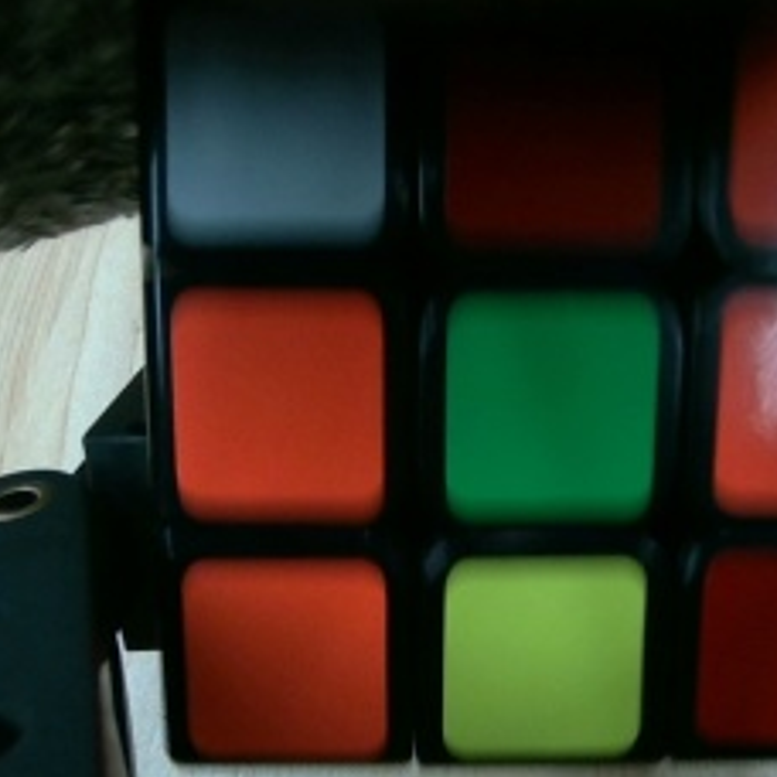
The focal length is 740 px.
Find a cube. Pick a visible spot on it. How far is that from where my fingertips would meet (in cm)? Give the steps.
Where the fingertips would meet: pixel (499, 388), depth ≈ 11.2 cm
Cube: pixel (546, 383), depth ≈ 6.4 cm
Forward = object depth - fingertip depth = 6.4 - 11.2 = -4.8 cm
Right of the fingertips ≈ 0.0 cm
Down from the fingertips ≈ -0.1 cm
Straight-line distance = √(forward² + right² + down²) = √((-4.8)² + 0.0² + (-0.1)²) = 4.8 cm
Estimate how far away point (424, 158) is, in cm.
6.1
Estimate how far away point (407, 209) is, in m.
0.061
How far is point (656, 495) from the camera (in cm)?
6.5
